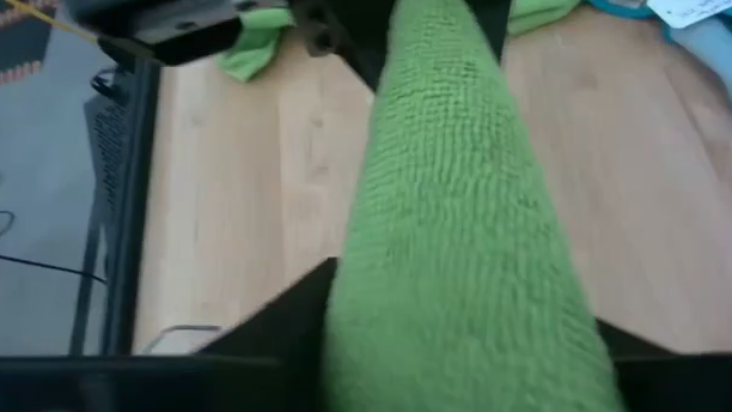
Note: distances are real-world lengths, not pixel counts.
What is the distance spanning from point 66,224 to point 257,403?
2.085 metres

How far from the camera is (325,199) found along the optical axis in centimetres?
34.6

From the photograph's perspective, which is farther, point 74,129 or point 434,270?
point 74,129

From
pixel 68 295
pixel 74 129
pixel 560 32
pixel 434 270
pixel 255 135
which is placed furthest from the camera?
pixel 74 129

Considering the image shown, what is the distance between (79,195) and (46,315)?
0.514m

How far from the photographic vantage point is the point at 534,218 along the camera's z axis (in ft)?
0.216

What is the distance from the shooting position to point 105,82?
0.932m

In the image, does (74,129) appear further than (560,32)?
Yes

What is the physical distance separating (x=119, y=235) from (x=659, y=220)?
1.523 feet

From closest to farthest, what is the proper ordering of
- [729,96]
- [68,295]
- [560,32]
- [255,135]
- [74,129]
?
[729,96]
[560,32]
[255,135]
[68,295]
[74,129]

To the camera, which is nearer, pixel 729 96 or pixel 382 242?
pixel 382 242

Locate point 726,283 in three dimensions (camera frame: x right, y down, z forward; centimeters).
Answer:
(22.6, 4.8, 23.7)

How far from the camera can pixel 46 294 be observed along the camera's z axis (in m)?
1.580

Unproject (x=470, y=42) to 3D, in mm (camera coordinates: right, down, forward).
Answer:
(23, -36, 85)

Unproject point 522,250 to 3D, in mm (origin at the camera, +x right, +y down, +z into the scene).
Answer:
(25, 7, 63)

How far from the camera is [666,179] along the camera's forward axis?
26.7cm

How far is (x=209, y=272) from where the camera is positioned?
1.172 feet

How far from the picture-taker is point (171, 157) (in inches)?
16.60

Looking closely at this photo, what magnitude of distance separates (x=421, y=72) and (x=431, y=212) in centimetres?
3.2

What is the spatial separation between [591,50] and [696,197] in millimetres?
140

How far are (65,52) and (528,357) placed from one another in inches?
110.26

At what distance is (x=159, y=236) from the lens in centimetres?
39.0

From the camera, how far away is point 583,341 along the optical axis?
0.190 ft
